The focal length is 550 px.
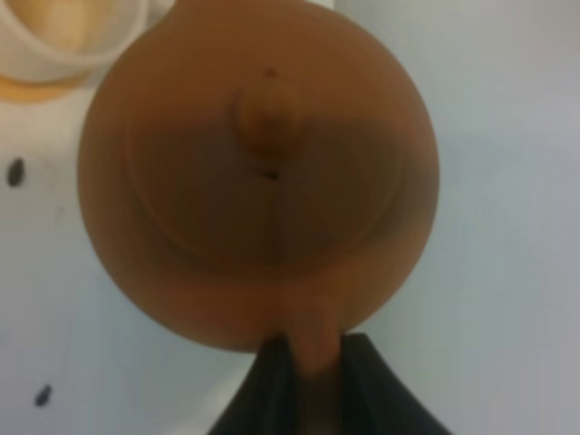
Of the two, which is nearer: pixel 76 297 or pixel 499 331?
pixel 76 297

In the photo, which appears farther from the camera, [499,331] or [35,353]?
[499,331]

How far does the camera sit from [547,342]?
329 millimetres

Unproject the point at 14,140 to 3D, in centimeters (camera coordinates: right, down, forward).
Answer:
(-9.8, -2.7, 19.7)

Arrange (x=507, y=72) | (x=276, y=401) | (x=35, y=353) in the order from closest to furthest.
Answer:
(x=276, y=401) → (x=35, y=353) → (x=507, y=72)

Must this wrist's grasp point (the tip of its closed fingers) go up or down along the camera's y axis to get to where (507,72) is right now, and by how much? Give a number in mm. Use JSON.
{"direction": "up", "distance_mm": 113}

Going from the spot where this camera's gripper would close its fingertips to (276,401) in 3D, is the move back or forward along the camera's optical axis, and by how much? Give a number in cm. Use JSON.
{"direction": "back", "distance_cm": 3.1}

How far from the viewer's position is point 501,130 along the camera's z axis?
31.9 centimetres

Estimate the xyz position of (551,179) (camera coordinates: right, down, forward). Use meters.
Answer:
(0.149, -0.022, 0.320)

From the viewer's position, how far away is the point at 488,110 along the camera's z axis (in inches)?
12.53

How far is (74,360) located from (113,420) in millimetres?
35

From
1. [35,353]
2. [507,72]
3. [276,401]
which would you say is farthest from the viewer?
[507,72]

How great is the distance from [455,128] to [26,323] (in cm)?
24.4

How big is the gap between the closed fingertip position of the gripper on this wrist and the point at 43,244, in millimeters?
129

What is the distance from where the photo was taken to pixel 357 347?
0.355 ft

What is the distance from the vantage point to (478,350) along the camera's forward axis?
0.34 metres

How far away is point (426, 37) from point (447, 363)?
0.20 metres

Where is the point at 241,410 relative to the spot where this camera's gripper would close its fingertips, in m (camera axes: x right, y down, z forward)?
(-0.010, 0.000, -0.033)

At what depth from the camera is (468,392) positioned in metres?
0.34

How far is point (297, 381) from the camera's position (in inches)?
4.05

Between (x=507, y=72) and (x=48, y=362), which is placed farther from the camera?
(x=507, y=72)

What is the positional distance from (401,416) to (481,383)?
28.1 centimetres

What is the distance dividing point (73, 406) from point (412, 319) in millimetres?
208

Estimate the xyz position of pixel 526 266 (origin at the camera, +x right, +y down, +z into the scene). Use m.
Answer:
(0.137, 0.028, 0.325)

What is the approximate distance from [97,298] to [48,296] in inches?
0.81

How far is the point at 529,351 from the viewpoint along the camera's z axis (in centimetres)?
33.0

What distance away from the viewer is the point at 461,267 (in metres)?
0.33
